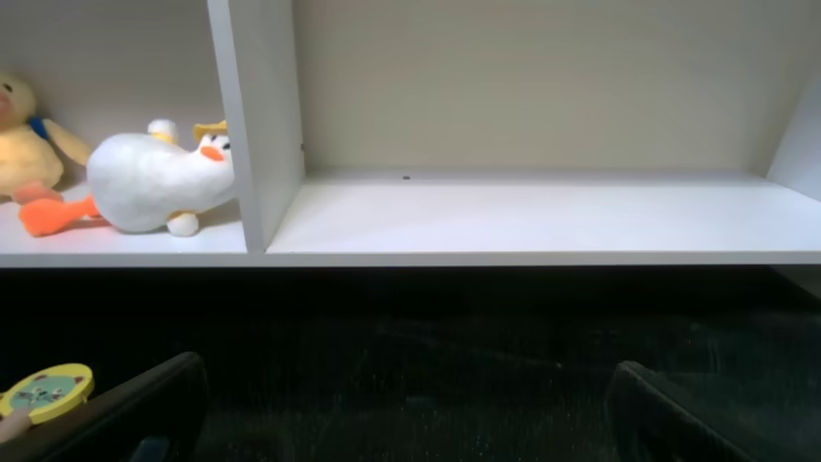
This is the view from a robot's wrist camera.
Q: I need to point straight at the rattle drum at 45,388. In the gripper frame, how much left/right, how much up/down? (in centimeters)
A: left 26 cm; down 16 cm
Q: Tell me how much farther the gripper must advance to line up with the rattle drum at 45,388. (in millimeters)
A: around 128 mm
